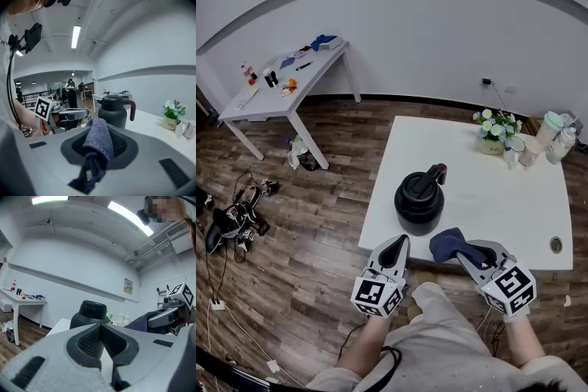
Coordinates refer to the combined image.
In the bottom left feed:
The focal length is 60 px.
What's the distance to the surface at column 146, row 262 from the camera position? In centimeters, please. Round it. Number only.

202

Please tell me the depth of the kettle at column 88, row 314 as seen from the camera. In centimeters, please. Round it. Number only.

17

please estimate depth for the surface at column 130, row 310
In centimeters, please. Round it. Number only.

217

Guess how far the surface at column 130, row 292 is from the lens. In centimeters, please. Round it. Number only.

217

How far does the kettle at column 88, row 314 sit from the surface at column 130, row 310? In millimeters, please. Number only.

2483

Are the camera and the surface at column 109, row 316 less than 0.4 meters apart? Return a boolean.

False

